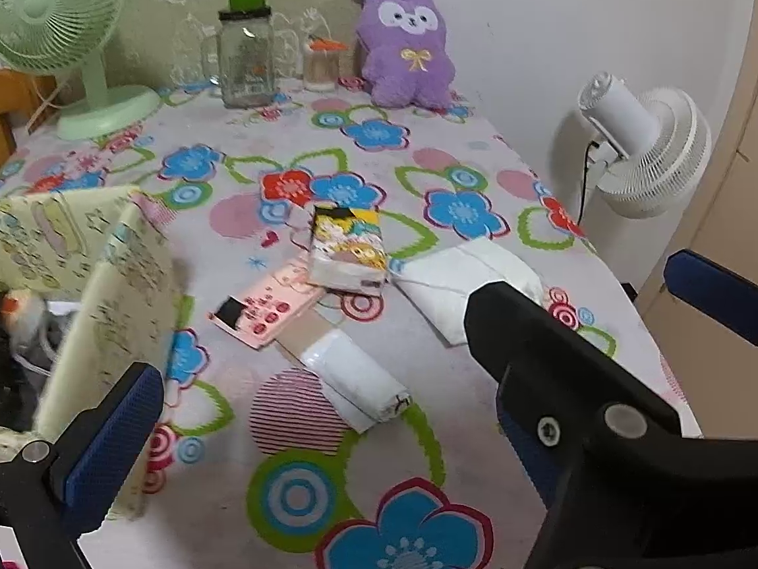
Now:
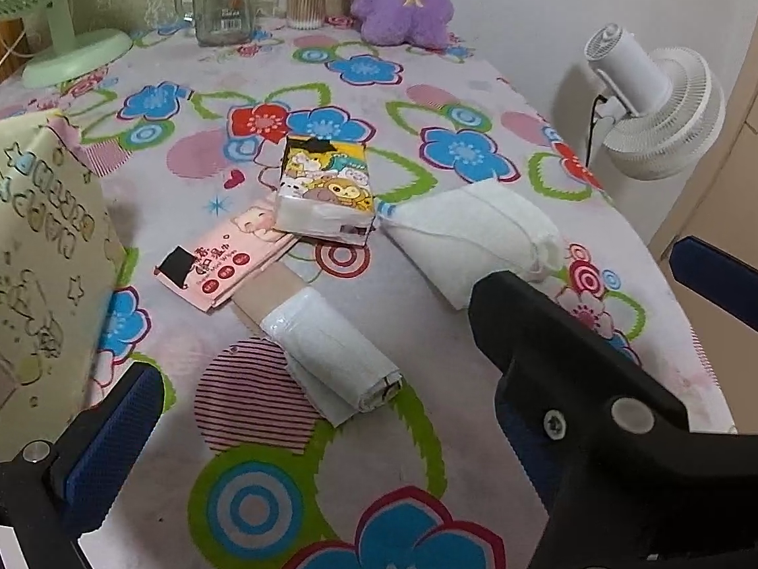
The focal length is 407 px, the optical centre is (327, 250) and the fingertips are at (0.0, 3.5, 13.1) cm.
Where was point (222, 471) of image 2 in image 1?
[272, 469]
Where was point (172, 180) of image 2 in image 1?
[216, 238]
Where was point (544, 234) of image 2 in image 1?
[526, 282]
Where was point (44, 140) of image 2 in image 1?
[132, 213]
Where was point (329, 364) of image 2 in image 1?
[354, 387]
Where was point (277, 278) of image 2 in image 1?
[311, 322]
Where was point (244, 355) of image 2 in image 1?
[287, 381]
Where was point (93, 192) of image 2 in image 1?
[164, 252]
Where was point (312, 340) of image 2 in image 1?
[340, 369]
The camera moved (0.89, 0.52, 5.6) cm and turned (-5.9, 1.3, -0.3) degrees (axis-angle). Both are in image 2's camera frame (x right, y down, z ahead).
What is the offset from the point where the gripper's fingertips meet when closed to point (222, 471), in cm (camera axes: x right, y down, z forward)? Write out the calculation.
Same point in image 1: (272, 469)
Lens distortion: large, but it has little effect on this depth
Corrected for the turn = (272, 469) rotated by (5.9, -1.3, 0.3) degrees = (264, 418)
Disparity in y = 418 − 471 = -53 px
Pixels from centre = 418 − 250 = 168 px
Depth = (focal length × move down − pixels from centre × move ahead) ÷ disparity = (407 × 0.52 − 168 × 5.6) ÷ (-53) = (211.64 − 940.8) ÷ (-53) = -729.16 ÷ (-53) = 13.8 cm
Right of the camera ≈ -4.1 cm
Down from the camera ≈ 8.6 cm
From the fingertips = (right, down, depth) − fingertips = (-4.1, 8.6, 13.8) − (0.0, 3.5, 13.1) = (-4.1, 5.1, 0.7) cm
Between the fingers? no
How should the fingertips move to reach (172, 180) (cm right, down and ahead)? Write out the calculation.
Same point in image 1: (216, 238)
Lens distortion: too large to triangulate
Depth ≈ 26.2 cm
Right of the camera ≈ -10.7 cm
Down from the camera ≈ -4.8 cm
From the fingertips = (right, down, depth) − fingertips = (-10.7, -4.8, 26.2) − (0.0, 3.5, 13.1) = (-10.7, -8.3, 13.1) cm
Between the fingers? no
